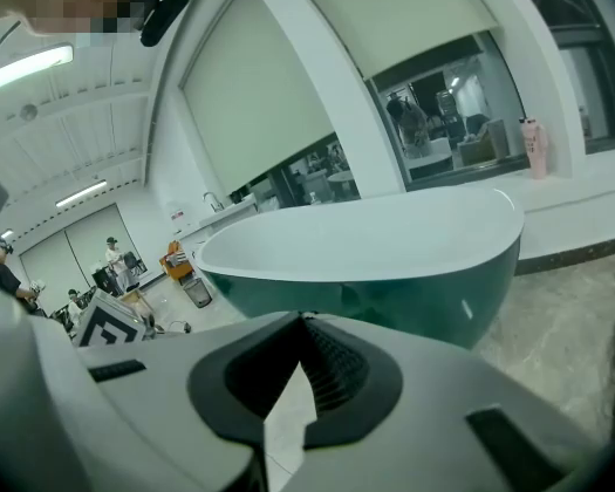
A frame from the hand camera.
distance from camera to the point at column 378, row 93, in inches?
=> I'd estimate 28 in.
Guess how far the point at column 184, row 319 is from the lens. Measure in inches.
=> Around 62 in.
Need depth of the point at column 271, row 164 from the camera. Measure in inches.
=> Looks like 50 in.
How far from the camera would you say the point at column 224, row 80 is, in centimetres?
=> 103 cm from the camera.
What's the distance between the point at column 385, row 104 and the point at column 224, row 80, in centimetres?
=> It comes to 137 cm.
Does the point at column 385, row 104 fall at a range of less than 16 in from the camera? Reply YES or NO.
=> NO
